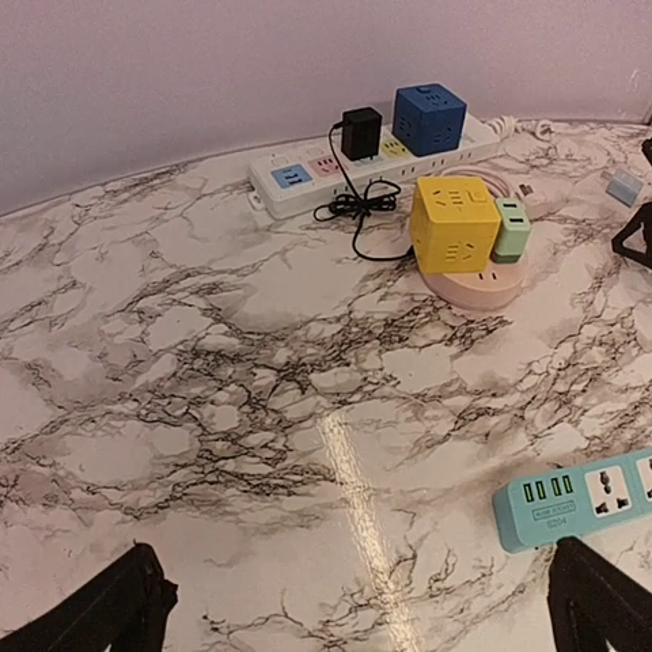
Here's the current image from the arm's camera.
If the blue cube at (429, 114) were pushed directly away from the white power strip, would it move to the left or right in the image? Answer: right
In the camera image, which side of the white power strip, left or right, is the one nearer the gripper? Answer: right
